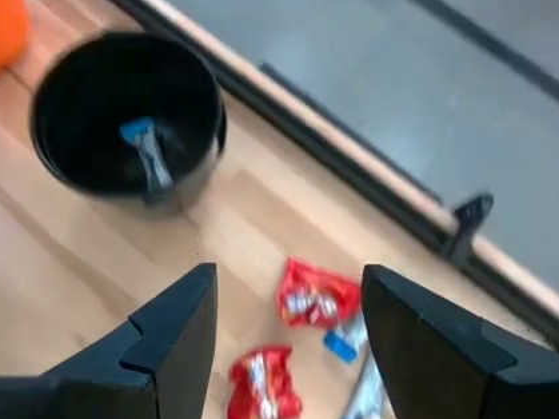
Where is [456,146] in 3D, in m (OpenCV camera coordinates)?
(0.566, -0.203, 1.414)

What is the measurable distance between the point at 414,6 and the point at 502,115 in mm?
505

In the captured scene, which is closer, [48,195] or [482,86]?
[48,195]

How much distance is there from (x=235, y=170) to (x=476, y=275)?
0.823 feet

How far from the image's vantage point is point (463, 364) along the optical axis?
0.067m

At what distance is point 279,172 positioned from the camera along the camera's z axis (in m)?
0.442

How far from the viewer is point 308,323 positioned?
387 mm

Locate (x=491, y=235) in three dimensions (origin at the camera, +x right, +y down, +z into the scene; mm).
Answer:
(636, 78, 1327)

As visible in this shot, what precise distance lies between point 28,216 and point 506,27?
1704 mm

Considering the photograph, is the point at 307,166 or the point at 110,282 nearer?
the point at 110,282

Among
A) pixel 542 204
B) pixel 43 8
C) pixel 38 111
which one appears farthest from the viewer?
pixel 542 204

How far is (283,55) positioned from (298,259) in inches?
47.24

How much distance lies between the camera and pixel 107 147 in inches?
16.54

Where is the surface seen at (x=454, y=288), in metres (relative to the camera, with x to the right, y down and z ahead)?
(0.165, 0.075, 0.416)

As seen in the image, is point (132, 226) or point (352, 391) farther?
point (132, 226)

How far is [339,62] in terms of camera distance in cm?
148.2

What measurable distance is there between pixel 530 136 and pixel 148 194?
1.475m

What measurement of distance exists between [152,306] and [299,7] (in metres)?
1.641

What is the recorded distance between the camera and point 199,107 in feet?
1.353

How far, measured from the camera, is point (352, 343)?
379mm

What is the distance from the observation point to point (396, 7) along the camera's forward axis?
5.166 ft

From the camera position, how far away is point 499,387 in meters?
0.059

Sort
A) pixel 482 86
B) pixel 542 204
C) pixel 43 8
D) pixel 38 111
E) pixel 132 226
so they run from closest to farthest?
pixel 38 111, pixel 132 226, pixel 43 8, pixel 542 204, pixel 482 86
